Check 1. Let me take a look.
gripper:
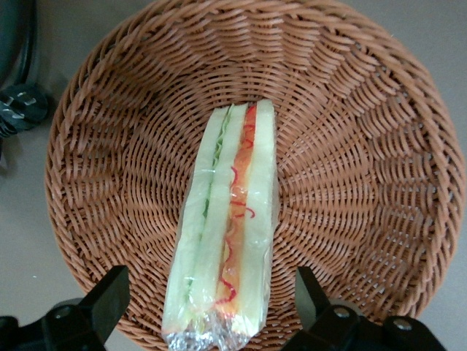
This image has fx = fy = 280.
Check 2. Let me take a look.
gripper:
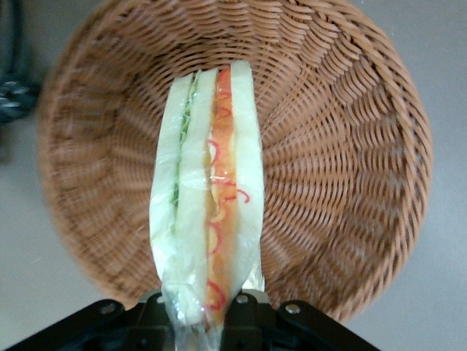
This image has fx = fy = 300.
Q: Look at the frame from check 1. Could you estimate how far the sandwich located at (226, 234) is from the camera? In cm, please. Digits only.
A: 15.2
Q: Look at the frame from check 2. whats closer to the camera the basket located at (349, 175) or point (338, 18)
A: point (338, 18)
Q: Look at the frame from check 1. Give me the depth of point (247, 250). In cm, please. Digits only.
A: 14.9
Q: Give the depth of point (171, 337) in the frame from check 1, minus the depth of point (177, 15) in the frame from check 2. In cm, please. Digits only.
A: -7.9
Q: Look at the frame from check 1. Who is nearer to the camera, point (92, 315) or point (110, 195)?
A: point (92, 315)
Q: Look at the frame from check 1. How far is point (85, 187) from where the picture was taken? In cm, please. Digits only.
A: 23.2
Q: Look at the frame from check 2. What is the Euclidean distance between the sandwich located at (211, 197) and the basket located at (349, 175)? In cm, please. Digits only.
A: 16.2
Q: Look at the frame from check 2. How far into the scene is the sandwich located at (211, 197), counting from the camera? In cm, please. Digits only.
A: 12.2
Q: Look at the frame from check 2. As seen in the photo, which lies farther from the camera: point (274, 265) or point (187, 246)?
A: point (274, 265)
